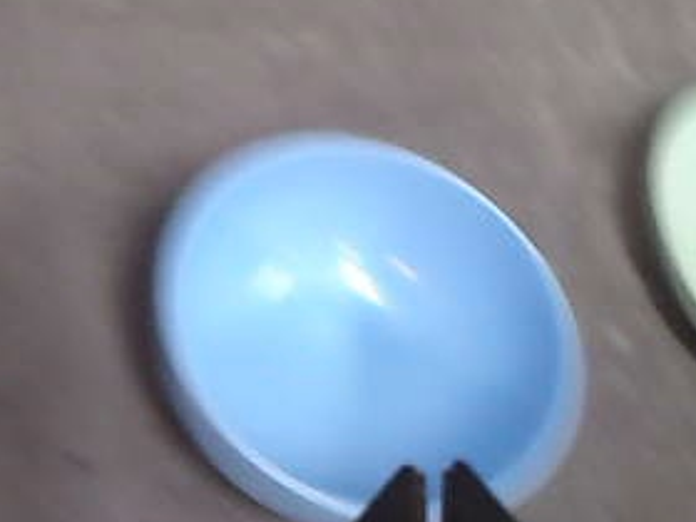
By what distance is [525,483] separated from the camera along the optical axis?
13.41 inches

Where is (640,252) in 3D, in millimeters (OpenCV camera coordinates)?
(128, -4, 487)

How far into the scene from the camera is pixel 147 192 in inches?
16.09

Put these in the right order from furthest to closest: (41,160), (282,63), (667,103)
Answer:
(667,103)
(282,63)
(41,160)

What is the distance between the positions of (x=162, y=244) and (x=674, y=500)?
0.693ft

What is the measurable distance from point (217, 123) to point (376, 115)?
71mm

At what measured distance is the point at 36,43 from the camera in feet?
1.40

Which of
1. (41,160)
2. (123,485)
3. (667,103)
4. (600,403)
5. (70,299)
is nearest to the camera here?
(123,485)

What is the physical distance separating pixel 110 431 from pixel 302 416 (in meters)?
0.06

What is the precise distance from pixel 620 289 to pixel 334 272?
0.463 feet

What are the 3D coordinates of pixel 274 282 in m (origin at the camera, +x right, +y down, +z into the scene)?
(-0.025, 0.007, 0.385)

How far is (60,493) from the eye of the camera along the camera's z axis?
0.34m

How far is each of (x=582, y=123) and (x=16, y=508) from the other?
30.8 cm

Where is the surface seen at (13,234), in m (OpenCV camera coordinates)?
(-0.109, -0.009, 0.380)

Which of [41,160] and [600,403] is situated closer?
[41,160]

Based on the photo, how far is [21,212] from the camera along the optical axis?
1.265 feet

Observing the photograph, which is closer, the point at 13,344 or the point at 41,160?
the point at 13,344

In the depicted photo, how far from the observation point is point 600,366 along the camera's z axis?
0.44m

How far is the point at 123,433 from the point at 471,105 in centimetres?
22.5

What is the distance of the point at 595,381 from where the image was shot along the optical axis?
0.44 metres

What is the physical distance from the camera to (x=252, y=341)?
1.223ft

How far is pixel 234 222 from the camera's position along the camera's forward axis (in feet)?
1.19

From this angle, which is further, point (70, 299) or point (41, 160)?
point (41, 160)
